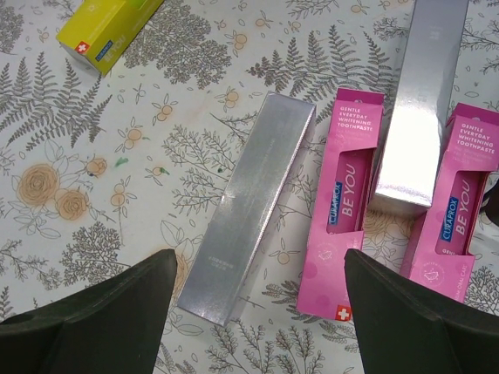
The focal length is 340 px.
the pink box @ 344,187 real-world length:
171 mm
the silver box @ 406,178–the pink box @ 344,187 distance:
42 mm
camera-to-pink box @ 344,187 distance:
248 mm
